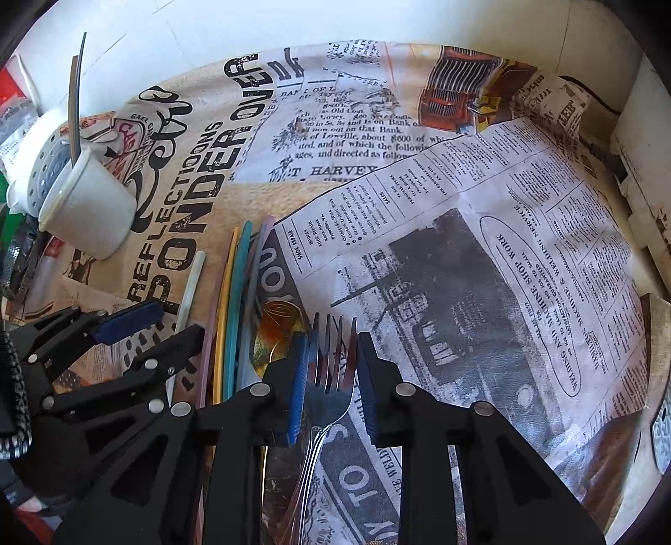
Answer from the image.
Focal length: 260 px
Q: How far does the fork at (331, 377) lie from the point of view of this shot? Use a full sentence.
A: The camera sees the fork at (331, 377) at a depth of 0.125 m.
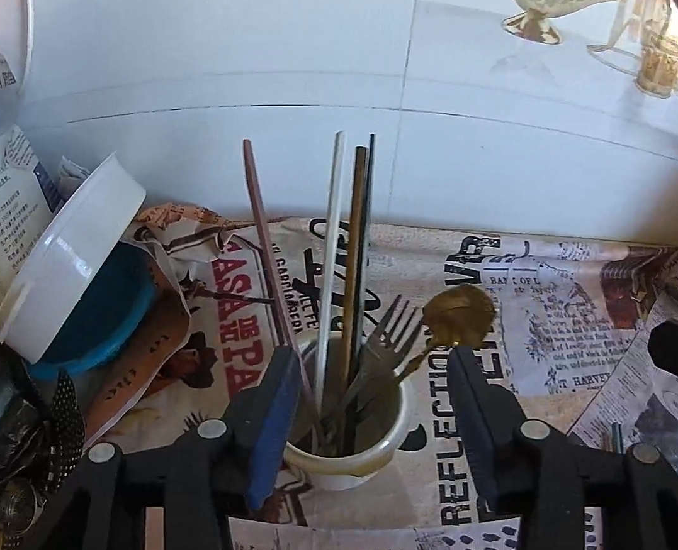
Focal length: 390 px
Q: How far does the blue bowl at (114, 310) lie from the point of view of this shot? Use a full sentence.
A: The camera sees the blue bowl at (114, 310) at a depth of 0.294 m.
